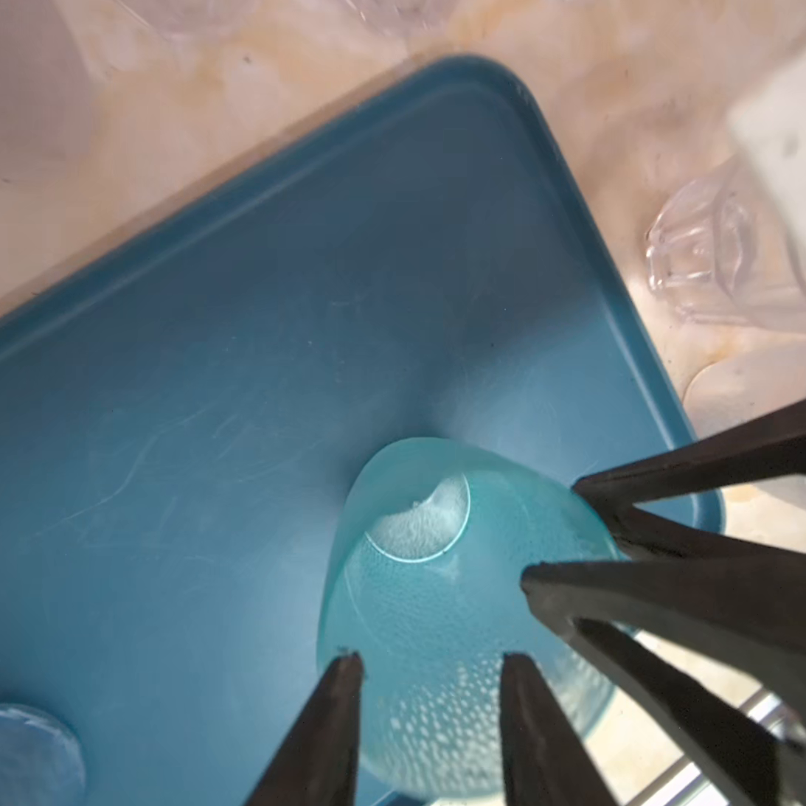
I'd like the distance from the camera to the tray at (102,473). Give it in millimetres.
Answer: 208 millimetres
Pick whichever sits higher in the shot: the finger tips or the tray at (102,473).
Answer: the tray at (102,473)
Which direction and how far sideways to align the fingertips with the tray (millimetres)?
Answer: 136 millimetres left
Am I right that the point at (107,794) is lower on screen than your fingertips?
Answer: yes
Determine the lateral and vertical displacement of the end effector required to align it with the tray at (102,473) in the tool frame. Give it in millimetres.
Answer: 136 millimetres left, 31 millimetres down
